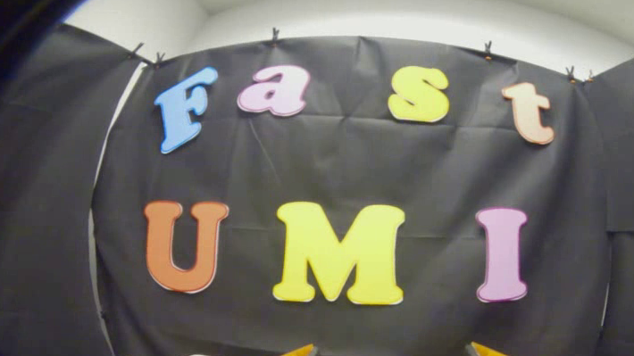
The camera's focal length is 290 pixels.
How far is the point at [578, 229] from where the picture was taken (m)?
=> The point at [578, 229] sits about 0.592 m away.
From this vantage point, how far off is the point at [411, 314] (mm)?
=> About 632 mm from the camera.
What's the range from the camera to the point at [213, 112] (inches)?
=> It's 37.1 in away.
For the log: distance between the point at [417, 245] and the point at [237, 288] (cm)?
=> It comes to 51.9 cm.
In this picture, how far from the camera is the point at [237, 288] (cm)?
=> Estimated at 73.2 cm.
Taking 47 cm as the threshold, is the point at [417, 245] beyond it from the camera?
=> yes
